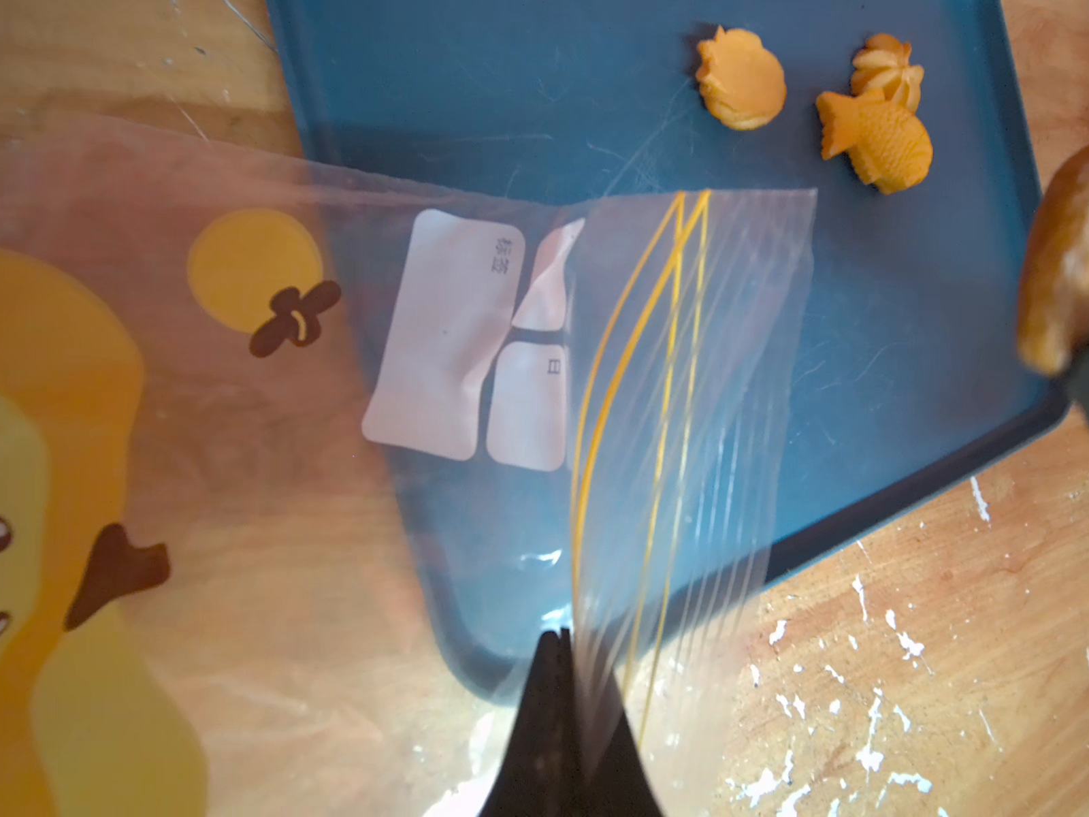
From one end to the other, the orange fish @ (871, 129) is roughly 2.5in.
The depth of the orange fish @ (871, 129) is 8.6in.
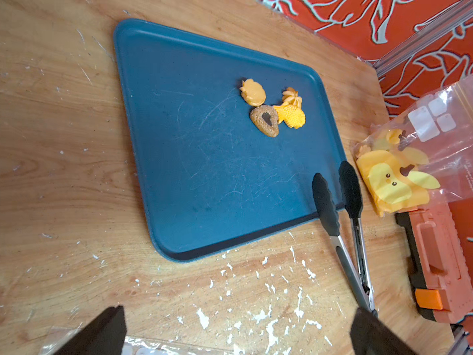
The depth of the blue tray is 11.3in.
